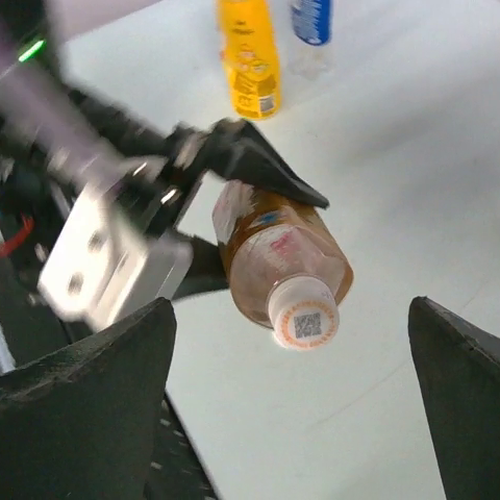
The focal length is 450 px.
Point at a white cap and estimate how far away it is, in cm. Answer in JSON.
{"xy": [302, 307], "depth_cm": 19.7}
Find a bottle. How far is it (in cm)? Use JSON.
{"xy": [250, 57], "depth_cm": 50.2}
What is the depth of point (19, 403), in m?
0.07
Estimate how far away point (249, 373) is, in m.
0.46
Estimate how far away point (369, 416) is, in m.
0.44
